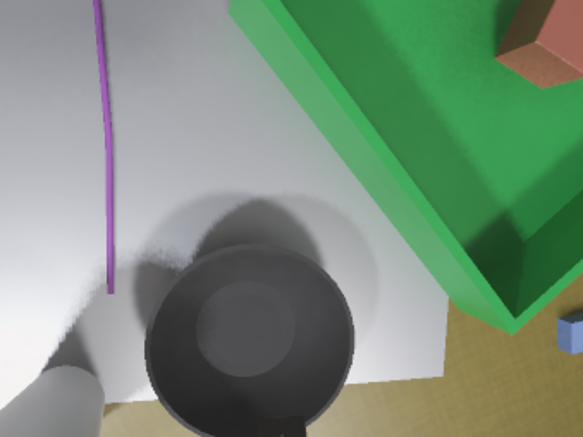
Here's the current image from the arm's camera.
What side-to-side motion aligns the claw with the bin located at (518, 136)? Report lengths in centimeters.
16.3 centimeters right
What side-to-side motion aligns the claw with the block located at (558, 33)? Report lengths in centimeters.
16.0 centimeters right
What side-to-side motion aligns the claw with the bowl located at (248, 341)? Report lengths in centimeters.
2.0 centimeters left
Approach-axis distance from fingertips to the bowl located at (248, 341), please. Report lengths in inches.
~6.4 inches
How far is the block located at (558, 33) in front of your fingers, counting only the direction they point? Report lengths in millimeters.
~229 millimeters
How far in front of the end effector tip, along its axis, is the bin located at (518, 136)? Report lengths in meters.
~0.245 meters
